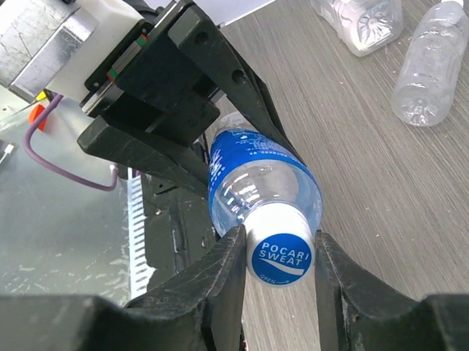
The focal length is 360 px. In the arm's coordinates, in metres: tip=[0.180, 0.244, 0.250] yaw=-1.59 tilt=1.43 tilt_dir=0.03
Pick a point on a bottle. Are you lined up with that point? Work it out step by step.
Bottle: pixel (264, 196)
Where the gripper would land if lowered straight down: (280, 237)
Offset right in the image ≈ -0.007 m
Offset up in the image ≈ 0.022 m
Image right, in the arm's axes = (cos(yaw), sin(yaw)) = (cos(-1.59), sin(-1.59)) = (-0.019, -1.000)
Image up, in the arm's axes = (-sin(yaw), cos(yaw)) = (1.000, -0.019)
Move = offset right * image right + offset up * image up = -0.007 * (-0.019, -1.000) + 0.022 * (1.000, -0.019) = (0.022, 0.007) m
Goal = tip + move = (0.180, 0.244) + (0.022, 0.007) = (0.202, 0.251) m
Length of the move = sqrt(0.022^2 + 0.007^2) = 0.023 m
Lined up (within 0.02 m)? 0.023 >= 0.02, so no
